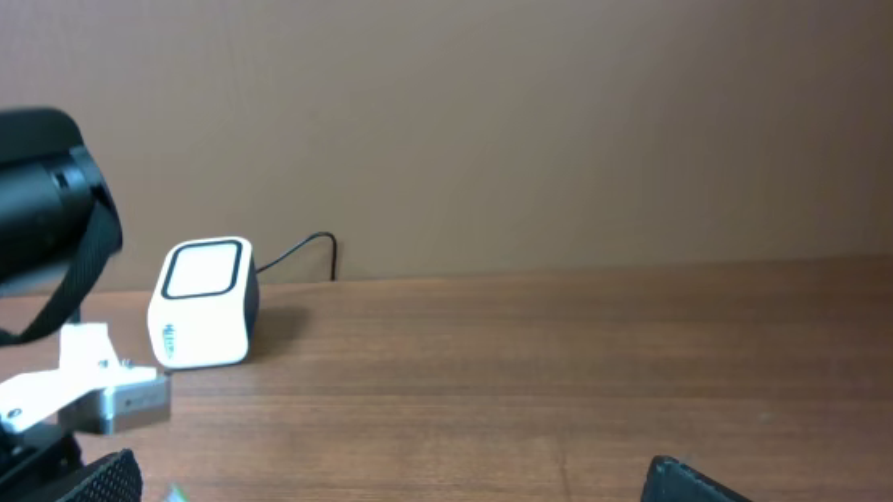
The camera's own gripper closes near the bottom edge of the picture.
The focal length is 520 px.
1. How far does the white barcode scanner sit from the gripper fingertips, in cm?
41.4
